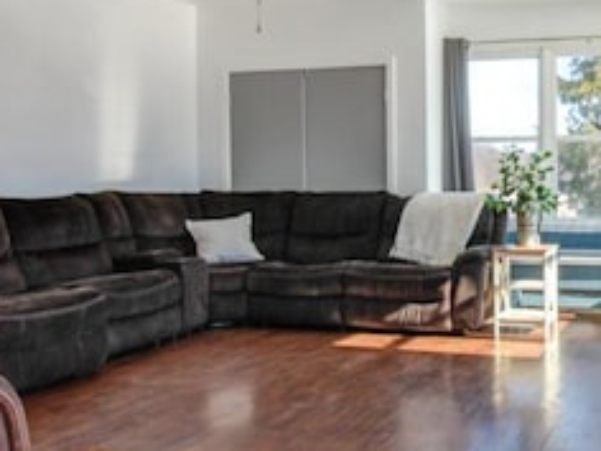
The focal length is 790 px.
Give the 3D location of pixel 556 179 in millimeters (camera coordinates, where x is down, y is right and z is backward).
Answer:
(-387, 2132, -6350)

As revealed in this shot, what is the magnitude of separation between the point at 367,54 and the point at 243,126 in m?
1.31

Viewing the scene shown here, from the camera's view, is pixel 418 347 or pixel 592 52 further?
pixel 592 52

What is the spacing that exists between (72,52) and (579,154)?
12.7 feet

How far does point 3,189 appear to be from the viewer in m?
5.59

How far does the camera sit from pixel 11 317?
420 cm

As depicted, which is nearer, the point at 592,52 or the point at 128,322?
the point at 128,322

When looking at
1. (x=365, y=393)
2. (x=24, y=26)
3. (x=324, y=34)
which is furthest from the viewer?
(x=324, y=34)

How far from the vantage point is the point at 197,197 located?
21.9ft

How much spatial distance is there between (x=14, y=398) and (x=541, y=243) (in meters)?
3.78

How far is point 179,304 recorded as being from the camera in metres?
5.43

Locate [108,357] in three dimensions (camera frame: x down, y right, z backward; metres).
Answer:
(0.74, -1.01, -4.82)

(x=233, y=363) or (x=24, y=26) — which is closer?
(x=233, y=363)

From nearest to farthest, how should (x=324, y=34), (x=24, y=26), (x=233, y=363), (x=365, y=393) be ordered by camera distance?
(x=365, y=393), (x=233, y=363), (x=24, y=26), (x=324, y=34)

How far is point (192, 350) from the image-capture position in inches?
202

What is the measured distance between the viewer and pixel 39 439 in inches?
138

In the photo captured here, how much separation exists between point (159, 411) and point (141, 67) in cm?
364

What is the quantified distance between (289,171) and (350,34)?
128 cm

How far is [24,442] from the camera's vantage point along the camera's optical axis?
8.37 ft

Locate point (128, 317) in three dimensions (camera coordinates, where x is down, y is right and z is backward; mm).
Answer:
(528, -936, -4967)

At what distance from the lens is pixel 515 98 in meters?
6.51

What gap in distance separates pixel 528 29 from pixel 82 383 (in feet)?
14.1

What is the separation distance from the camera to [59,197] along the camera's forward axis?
5.77 meters
